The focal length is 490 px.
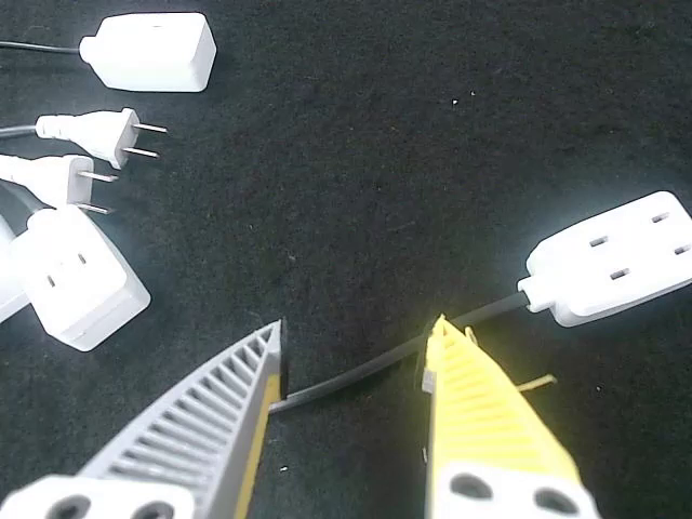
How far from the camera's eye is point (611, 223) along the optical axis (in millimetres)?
156

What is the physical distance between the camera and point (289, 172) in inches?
8.07

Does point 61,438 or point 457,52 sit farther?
point 457,52

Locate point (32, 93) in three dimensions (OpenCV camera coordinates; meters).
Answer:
(-0.145, -0.077, 0.238)

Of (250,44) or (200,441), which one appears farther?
(250,44)

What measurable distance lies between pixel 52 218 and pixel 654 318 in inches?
8.54

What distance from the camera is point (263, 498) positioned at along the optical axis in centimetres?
15.4

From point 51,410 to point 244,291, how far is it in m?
0.077

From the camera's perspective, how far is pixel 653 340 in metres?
0.165

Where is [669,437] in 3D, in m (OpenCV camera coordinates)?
(0.104, 0.057, 0.152)

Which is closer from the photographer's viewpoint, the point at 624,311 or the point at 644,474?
the point at 644,474

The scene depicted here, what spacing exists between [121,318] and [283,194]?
7.7cm

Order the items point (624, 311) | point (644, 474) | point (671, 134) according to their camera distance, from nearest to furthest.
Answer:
point (644, 474) < point (624, 311) < point (671, 134)

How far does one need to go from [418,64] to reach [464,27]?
1.21 inches

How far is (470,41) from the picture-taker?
0.745ft

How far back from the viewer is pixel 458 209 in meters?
0.191

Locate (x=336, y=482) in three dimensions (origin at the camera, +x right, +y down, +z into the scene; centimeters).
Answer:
(0.1, 7.2, 15.4)

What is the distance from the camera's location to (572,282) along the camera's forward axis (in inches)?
6.05

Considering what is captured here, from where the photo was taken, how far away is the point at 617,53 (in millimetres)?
216

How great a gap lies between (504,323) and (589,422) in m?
0.039

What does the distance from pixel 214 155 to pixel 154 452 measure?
15.2 centimetres

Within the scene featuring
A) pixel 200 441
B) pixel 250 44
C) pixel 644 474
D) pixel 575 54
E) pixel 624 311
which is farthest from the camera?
pixel 250 44

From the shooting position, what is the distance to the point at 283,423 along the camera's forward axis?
0.534 feet
